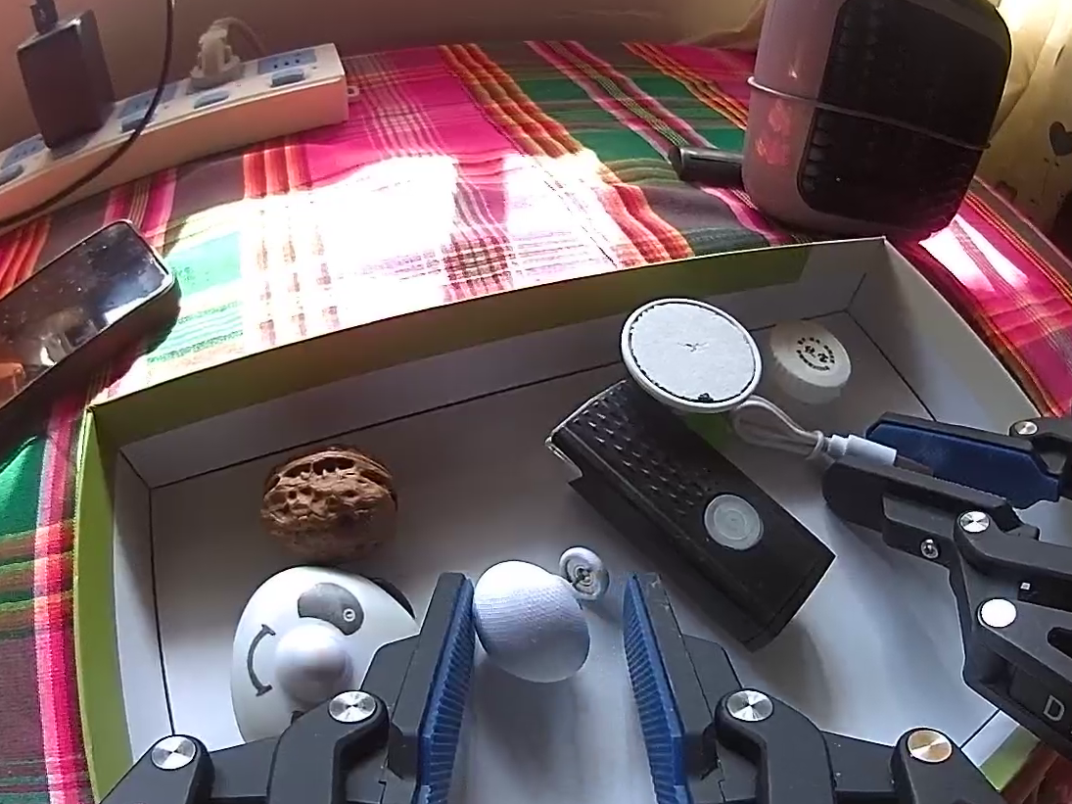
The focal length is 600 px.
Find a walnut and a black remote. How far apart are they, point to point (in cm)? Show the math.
Walnut: pixel (331, 504), depth: about 11.3 cm
Black remote: pixel (646, 468), depth: about 12.6 cm
Gap across the image: about 6.4 cm
Depth gap = 12.6 - 11.3 = 1.3 cm
Distance = sqrt(gap across the image^2 + depth gap^2) = sqrt(6.4^2 + 1.3^2) = 6.5 cm
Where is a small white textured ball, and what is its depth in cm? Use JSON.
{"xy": [533, 628], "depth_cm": 10.5}
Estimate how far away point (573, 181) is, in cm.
23.7
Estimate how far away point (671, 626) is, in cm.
9.8
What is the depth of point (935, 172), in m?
0.20
